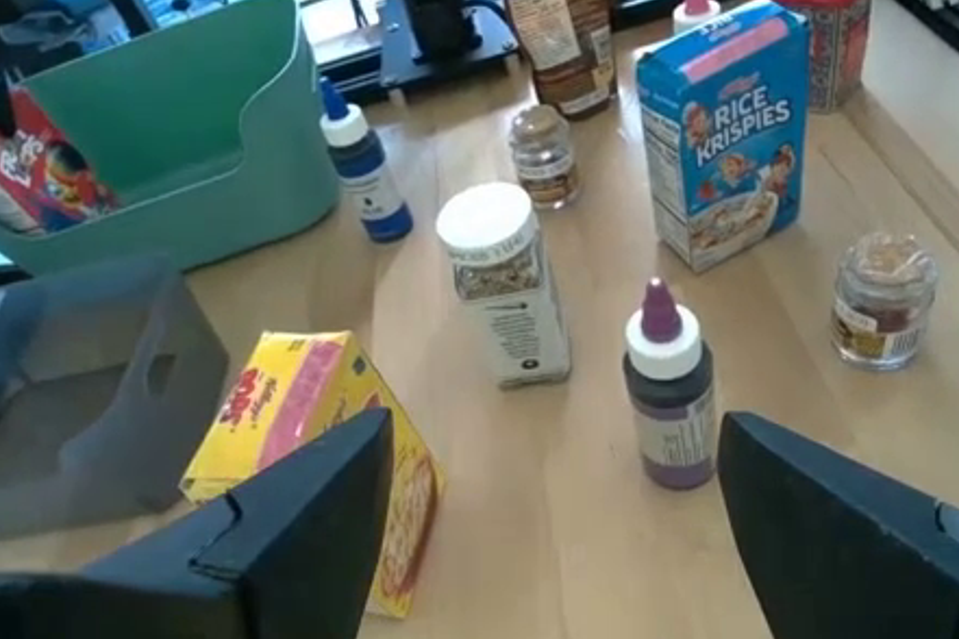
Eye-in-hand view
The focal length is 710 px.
Question: To carry the purple-capped bottle at [668, 385] over to the white-capped jar at [501, 279], should the arm head toward the right side of the frame?
Answer: No

Question: Is the claim 'the yellow box at [268, 403] is not on the left side of the photo' correct?
Answer: No

Question: To bring the purple-capped bottle at [668, 385] horizontally closer to the white-capped jar at [501, 279], is moving it leftward in the image the wrong way?
Answer: No

